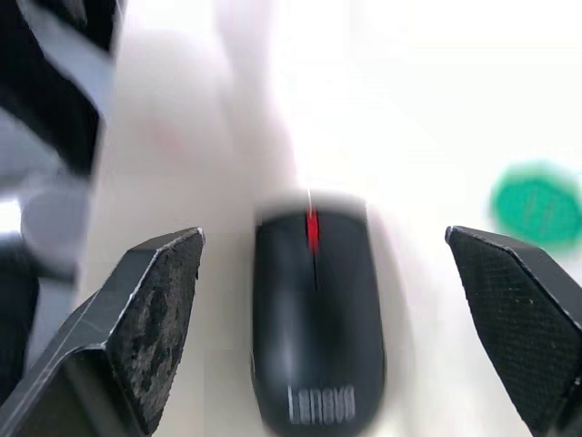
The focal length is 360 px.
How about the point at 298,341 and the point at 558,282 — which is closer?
the point at 558,282

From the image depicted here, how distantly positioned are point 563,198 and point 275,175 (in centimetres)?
15.5

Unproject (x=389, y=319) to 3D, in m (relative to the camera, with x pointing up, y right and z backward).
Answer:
(-0.051, 0.049, -0.176)

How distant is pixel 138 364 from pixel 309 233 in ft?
0.361

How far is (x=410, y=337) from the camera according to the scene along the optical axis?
171mm

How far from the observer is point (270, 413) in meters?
0.142

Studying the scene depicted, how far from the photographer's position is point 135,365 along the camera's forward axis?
6.1cm

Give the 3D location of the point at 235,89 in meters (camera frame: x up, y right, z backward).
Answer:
(0.081, -0.035, -0.231)

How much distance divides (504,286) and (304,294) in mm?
91

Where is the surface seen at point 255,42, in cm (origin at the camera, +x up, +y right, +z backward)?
(11.8, -2.4, -24.3)

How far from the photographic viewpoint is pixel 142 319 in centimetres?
6.3

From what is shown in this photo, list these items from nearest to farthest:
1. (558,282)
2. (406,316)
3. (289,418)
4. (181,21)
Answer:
1. (558,282)
2. (289,418)
3. (406,316)
4. (181,21)

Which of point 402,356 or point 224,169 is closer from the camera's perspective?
point 402,356

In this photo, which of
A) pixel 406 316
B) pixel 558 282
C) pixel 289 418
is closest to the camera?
pixel 558 282

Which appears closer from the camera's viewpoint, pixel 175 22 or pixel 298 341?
pixel 298 341

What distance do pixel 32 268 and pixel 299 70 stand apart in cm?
30.2

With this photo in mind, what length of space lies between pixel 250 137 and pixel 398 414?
6.51 inches

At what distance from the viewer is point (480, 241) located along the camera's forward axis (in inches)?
3.26

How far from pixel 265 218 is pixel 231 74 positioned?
0.112m

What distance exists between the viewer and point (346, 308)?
0.154m

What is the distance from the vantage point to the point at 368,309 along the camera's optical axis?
15.8 centimetres

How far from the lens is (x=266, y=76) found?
232mm

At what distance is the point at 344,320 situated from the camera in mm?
151
